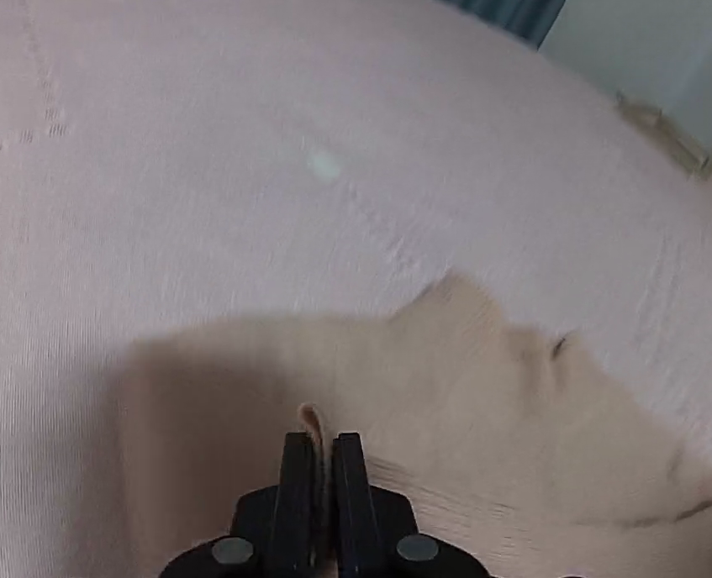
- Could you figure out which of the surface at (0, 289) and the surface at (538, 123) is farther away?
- The surface at (538, 123), by depth.
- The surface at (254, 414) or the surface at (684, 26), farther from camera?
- The surface at (684, 26) is the more distant one.
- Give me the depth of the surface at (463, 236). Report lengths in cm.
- That's 40.0 cm.
